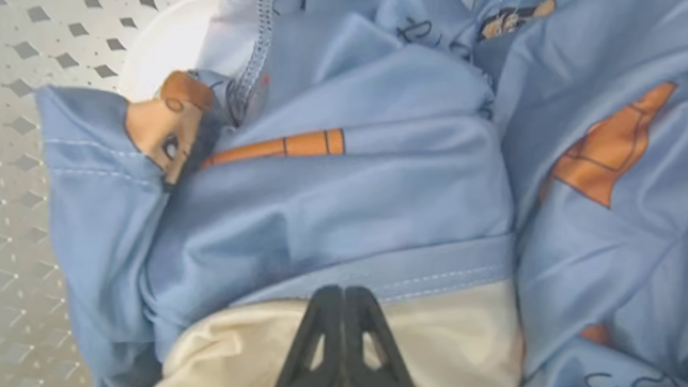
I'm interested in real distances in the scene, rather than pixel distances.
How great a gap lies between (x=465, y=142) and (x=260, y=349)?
0.227 ft

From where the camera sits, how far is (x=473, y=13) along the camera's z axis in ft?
0.51

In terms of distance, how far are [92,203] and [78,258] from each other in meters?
0.01

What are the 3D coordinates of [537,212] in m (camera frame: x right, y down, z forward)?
(0.049, 0.005, 0.132)

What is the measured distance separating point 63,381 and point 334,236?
12.4 centimetres

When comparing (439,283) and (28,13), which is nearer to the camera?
(439,283)

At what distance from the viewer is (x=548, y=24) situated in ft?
0.45

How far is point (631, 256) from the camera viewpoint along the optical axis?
0.408 feet

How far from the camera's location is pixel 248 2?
175 millimetres

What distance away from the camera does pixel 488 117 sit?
0.465 feet

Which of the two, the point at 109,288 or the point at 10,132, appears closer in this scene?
the point at 109,288

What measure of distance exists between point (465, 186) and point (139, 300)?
8.2 cm

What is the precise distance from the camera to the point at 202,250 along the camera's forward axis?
4.55 inches

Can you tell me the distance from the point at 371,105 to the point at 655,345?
90 mm

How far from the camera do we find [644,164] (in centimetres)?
12.5

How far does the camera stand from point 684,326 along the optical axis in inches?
4.82

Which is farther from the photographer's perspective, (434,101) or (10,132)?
(10,132)

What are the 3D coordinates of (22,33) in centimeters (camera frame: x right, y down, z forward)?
(-10.1, -5.0, 16.6)

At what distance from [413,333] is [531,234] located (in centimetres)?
3.9

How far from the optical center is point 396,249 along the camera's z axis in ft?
0.40

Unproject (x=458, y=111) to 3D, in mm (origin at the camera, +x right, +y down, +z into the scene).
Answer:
(28, -20, 132)
